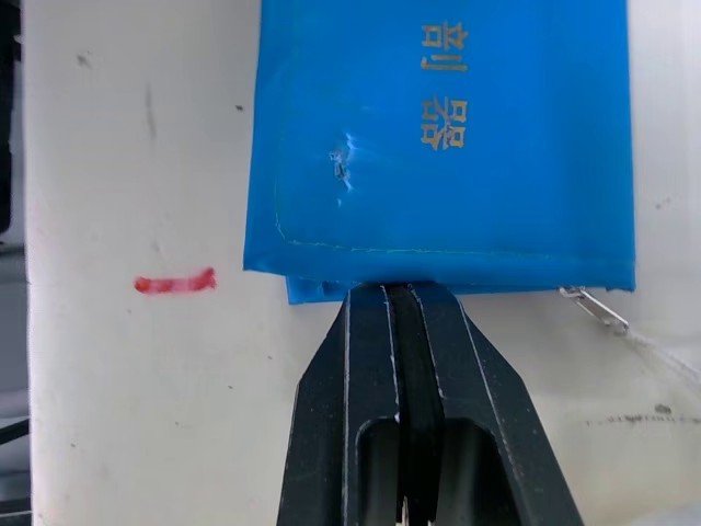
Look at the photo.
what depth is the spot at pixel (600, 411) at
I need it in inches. 4.3 in from the camera.
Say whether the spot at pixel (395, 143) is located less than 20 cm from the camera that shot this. Yes
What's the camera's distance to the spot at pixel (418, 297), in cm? Approximately 8.2 cm.
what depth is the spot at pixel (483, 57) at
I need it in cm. The spot at pixel (483, 57) sits about 9.4 cm away.
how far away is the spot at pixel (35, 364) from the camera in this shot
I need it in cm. About 10.6 cm from the camera.
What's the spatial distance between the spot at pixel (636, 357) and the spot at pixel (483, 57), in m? Roughly 0.084 m.
